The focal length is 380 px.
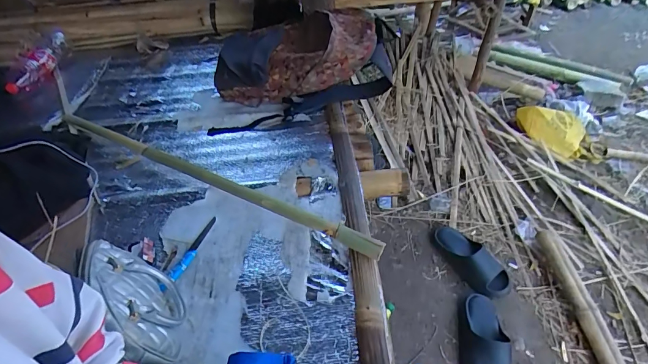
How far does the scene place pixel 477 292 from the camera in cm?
114.6

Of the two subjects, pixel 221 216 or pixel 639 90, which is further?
pixel 639 90

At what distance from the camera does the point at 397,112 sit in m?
1.70

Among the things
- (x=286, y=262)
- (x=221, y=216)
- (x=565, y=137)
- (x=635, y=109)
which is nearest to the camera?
(x=286, y=262)

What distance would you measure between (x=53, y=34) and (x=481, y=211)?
158.2 centimetres

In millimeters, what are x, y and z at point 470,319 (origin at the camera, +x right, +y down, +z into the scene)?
(411, 388, 1075)

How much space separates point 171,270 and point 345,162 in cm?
41.3

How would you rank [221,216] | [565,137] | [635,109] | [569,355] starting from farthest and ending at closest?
[635,109] > [565,137] > [569,355] > [221,216]

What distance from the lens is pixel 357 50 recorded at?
2.940ft

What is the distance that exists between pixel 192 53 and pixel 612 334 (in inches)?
59.63

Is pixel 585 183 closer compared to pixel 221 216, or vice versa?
pixel 221 216

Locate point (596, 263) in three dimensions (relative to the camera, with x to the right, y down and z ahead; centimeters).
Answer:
(91.3, 27.5, 128.2)

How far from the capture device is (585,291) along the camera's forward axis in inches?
46.56

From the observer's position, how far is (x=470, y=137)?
1608mm

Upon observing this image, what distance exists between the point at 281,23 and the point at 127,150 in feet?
1.75

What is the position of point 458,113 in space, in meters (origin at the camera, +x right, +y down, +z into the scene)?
(0.608, -0.310, 1.731)

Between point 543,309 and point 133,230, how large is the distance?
1152mm

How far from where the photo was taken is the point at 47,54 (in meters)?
1.17

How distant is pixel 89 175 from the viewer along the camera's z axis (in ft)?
2.67

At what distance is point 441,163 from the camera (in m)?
1.54

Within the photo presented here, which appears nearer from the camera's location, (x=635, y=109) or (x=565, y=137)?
(x=565, y=137)

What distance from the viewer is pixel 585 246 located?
1.32m

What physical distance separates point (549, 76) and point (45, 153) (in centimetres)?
238.5
